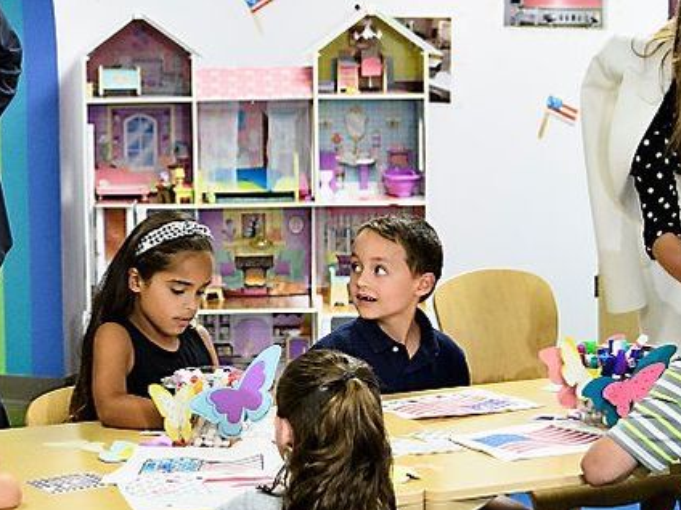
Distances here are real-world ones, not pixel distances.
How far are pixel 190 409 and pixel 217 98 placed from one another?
317 centimetres

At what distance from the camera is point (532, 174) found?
6.37 meters

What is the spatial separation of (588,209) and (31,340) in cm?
213

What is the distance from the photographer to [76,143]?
6460 millimetres

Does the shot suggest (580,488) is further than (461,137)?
No

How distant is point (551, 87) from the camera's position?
631cm

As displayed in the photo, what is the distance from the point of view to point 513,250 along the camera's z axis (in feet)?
21.1

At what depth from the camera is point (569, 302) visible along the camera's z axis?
639cm

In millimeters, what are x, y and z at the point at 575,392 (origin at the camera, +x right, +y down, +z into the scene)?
(464, 271, 3533)

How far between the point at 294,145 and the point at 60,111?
918 mm

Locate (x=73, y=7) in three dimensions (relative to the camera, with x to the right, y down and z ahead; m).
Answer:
(-0.97, -0.90, 6.55)

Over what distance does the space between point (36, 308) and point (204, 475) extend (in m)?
3.85

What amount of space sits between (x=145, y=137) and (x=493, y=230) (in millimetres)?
1287

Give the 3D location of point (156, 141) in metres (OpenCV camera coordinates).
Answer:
(-0.65, -0.40, 6.40)

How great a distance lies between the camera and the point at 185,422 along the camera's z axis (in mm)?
3205

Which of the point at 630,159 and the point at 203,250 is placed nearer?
the point at 203,250

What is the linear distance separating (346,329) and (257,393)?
24.0 inches

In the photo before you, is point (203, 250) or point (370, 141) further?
point (370, 141)

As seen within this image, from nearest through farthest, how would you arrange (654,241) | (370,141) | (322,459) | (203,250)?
(322,459) → (203,250) → (654,241) → (370,141)

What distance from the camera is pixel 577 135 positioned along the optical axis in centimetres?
629

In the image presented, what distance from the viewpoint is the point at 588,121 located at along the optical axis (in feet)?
14.7

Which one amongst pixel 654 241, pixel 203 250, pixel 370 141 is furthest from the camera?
pixel 370 141

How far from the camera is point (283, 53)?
6540 millimetres
